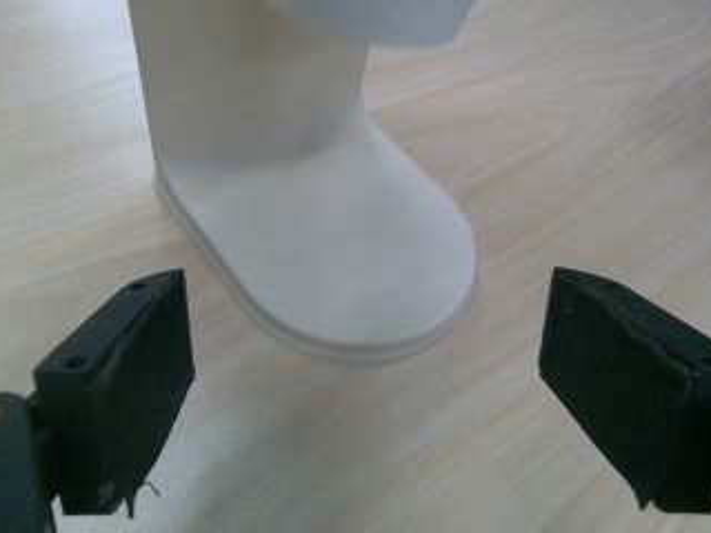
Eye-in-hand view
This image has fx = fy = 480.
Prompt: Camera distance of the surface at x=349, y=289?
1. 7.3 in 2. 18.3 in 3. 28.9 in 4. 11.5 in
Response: 1

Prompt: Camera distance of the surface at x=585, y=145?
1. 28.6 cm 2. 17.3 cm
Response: 1

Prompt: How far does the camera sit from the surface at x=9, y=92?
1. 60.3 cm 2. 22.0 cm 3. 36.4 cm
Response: 2

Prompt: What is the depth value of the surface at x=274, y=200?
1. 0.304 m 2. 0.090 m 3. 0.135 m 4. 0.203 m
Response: 4

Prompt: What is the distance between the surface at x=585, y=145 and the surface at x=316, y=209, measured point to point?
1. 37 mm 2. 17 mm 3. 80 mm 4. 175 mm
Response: 4

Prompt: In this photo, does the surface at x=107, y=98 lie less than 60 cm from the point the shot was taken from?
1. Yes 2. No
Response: 1

